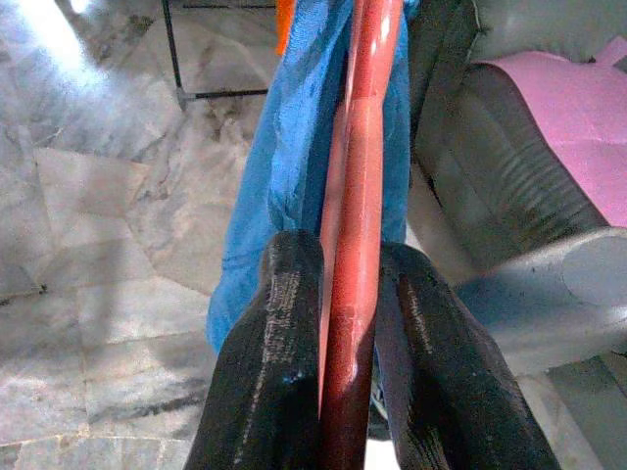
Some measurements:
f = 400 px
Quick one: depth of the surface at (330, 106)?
129 millimeters, roughly.
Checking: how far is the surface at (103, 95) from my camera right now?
Roughly 1298 millimeters from the viewpoint.
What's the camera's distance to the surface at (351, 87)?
Somewhere near 116 millimeters.
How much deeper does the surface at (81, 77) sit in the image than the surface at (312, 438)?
Depth difference is 1279 millimeters.
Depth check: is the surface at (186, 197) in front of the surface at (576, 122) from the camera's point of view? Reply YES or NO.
NO
